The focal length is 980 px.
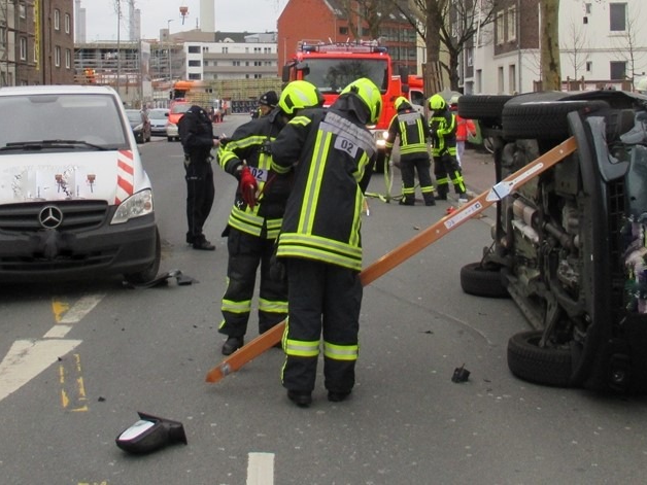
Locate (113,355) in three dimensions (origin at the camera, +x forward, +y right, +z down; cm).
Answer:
(664, -143, 77)

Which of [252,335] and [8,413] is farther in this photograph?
[252,335]

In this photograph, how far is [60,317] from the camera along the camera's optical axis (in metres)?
7.80

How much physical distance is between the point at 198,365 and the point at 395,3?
35.8m

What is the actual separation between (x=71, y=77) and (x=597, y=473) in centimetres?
7378

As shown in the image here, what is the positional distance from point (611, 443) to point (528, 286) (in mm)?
2124

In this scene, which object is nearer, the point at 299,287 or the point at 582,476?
the point at 582,476

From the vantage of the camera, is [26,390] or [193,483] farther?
[26,390]

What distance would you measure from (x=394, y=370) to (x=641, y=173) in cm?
215

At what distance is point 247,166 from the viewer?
638 centimetres

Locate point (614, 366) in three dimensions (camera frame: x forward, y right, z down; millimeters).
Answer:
(5190, 1532, 651)

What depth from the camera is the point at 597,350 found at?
5.21 metres

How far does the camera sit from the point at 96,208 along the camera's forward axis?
832 cm

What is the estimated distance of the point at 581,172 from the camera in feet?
16.8

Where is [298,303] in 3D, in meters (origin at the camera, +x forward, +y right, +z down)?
(5.42, -0.14, 0.34)

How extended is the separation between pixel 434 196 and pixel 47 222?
34.3ft

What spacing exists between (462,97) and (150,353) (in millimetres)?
3485

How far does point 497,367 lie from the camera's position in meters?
6.39

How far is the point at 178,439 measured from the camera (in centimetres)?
490

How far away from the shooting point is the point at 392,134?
1650cm

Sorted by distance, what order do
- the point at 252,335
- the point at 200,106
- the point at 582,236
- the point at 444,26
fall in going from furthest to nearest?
the point at 444,26 → the point at 200,106 → the point at 252,335 → the point at 582,236

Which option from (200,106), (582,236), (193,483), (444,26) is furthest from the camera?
(444,26)

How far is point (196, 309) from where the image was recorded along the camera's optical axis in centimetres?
812
